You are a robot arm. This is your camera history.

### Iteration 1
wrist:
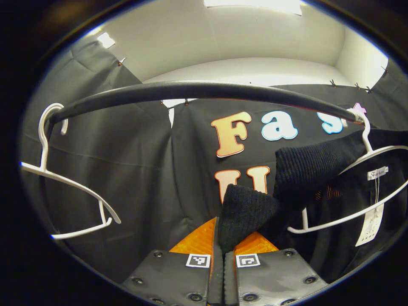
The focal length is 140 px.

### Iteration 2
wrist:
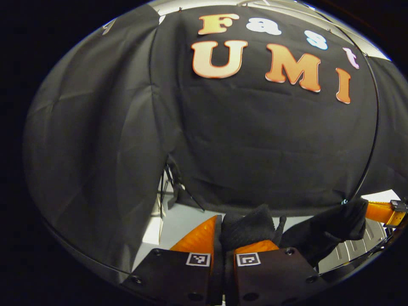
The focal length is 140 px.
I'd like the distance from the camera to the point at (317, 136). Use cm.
63.3 cm
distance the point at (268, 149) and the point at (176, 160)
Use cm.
64.7 cm
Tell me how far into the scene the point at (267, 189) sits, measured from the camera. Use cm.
91.5 cm
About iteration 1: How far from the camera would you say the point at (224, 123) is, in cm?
92.6 cm
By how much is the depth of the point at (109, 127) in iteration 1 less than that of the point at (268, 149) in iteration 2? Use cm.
25.6 cm
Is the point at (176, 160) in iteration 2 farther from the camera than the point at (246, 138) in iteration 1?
yep
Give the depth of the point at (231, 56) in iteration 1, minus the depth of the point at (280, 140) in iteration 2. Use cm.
91.8 cm
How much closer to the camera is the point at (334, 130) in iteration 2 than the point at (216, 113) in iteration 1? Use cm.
42.0 cm
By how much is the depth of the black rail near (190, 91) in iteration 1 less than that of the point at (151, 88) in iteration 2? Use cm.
63.5 cm
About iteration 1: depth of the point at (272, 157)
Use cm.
72.9 cm
